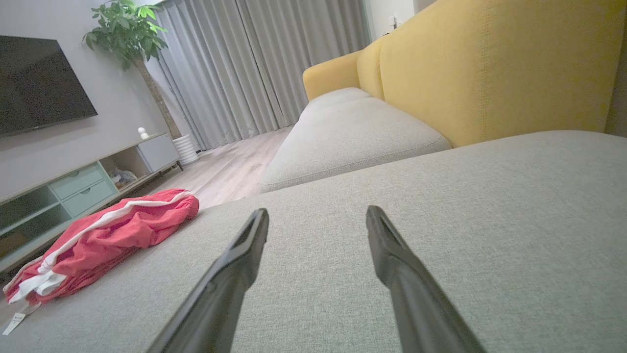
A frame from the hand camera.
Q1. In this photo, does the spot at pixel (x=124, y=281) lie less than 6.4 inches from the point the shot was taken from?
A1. Nope.

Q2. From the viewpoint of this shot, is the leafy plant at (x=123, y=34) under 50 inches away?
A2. Nope.

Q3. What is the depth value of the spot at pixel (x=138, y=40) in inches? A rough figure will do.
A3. Roughly 107 inches from the viewpoint.

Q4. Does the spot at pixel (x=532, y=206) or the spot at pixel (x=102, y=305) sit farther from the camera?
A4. The more distant is the spot at pixel (x=102, y=305).

